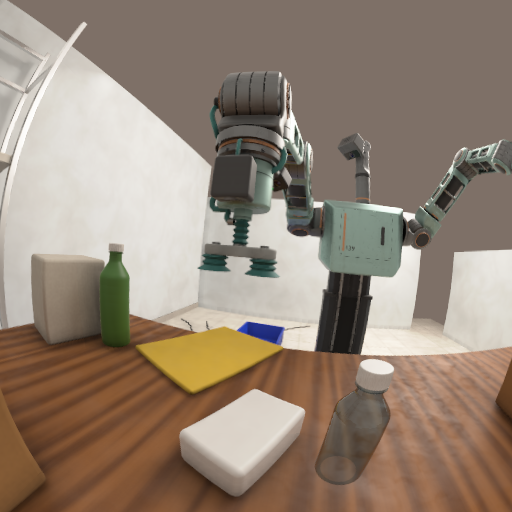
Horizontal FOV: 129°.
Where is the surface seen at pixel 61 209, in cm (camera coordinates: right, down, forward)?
(-151.3, -36.2, 129.4)

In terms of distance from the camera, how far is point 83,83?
3.677 feet

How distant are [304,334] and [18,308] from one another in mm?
3211

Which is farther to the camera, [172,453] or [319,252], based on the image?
[319,252]

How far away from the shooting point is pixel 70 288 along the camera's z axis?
0.360 m

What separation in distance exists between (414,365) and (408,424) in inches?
9.49

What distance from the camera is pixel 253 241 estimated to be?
379.0 centimetres

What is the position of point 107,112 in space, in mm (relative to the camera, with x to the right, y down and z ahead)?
(-1377, -1330, 1503)

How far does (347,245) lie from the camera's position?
76.4cm

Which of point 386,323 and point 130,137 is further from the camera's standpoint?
point 386,323

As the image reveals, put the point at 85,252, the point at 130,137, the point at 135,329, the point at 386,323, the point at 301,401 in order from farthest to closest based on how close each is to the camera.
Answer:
1. the point at 386,323
2. the point at 130,137
3. the point at 85,252
4. the point at 135,329
5. the point at 301,401

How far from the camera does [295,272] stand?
143.41 inches

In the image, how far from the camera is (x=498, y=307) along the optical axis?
62.90 inches

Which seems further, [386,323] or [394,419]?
[386,323]

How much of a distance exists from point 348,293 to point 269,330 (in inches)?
76.31

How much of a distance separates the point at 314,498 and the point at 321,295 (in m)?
3.595

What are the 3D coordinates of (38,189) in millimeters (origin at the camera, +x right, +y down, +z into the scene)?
(-1554, -475, 1050)

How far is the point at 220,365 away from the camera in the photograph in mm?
392

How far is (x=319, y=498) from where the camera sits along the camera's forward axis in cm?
12.2

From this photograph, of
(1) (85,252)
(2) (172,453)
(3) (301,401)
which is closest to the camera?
(2) (172,453)

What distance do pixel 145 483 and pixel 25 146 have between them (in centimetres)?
189.8

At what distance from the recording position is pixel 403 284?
10.679 feet

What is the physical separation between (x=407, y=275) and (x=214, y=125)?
401.1cm
